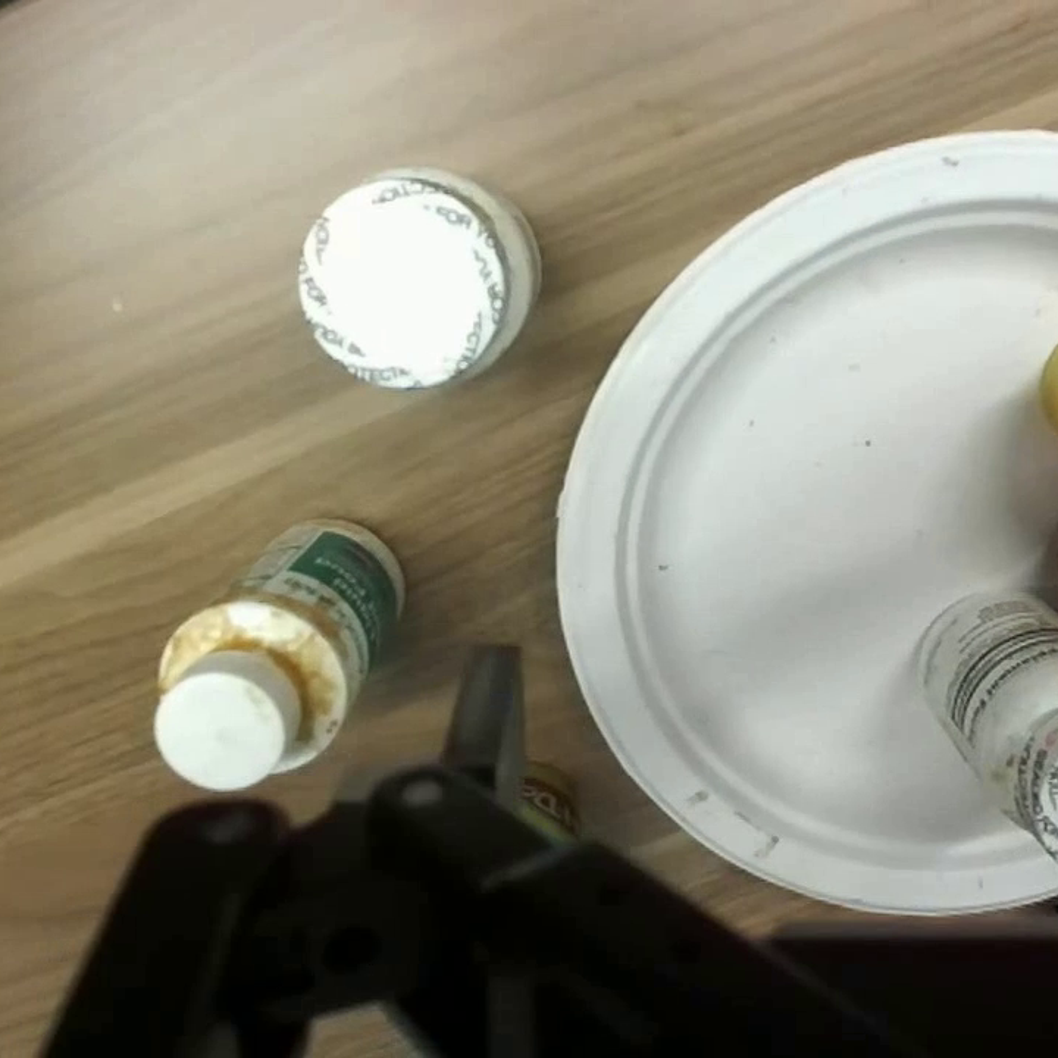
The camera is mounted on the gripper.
With pixel columns counted from the left edge, is the centre column minus the white plate at pixel (825, 475)'s column negative or positive?
negative
Measuring x from the photo's centre, increasing to the left, is the white plate at pixel (825, 475)'s horizontal error negative or positive?
negative
